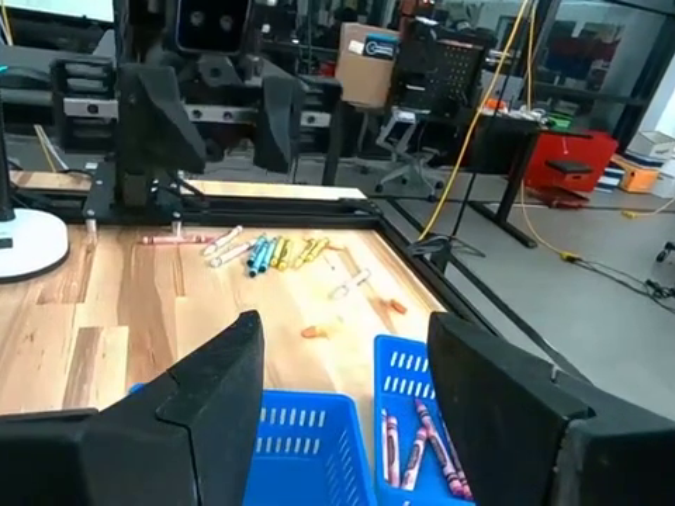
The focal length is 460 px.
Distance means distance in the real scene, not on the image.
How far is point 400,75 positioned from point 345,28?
341 millimetres

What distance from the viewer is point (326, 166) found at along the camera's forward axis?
2727 mm

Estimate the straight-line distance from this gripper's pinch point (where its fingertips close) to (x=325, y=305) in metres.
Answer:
0.418

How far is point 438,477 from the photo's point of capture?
1.151 feet

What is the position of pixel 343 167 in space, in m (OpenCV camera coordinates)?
(0.043, -0.681, 3.664)

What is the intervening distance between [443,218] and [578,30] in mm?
2417

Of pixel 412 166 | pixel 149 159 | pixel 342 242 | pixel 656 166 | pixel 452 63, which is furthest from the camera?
pixel 656 166

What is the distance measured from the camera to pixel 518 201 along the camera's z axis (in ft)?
12.250

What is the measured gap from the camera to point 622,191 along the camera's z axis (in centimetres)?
463.9

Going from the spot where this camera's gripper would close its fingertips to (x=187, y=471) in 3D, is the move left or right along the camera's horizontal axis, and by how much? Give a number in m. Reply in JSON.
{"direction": "left", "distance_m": 0.022}

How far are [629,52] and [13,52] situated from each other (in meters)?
4.934

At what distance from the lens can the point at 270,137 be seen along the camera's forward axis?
0.263 meters

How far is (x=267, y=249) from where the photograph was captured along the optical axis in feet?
1.973

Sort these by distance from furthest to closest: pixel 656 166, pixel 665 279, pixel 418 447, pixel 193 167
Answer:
pixel 656 166 > pixel 665 279 > pixel 418 447 > pixel 193 167

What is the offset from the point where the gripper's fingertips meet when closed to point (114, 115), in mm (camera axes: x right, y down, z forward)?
(-136, -100, 151)

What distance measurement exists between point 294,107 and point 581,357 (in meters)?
2.132

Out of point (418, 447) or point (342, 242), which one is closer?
point (418, 447)

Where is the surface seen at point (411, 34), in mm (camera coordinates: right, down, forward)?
(327, -980, 2055)

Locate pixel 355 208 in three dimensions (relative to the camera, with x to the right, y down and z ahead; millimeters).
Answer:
(28, -74, 765)

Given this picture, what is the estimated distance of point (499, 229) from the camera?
320.0 cm

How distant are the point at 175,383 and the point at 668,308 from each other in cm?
316.9

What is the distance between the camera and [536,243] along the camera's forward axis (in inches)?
121.57

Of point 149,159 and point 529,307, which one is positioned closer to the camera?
point 149,159

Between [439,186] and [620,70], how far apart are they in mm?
2311

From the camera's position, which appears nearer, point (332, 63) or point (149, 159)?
point (149, 159)

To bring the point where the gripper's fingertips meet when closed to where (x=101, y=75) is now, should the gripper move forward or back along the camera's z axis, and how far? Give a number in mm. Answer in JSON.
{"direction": "forward", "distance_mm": 146}

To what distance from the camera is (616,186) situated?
4558 mm
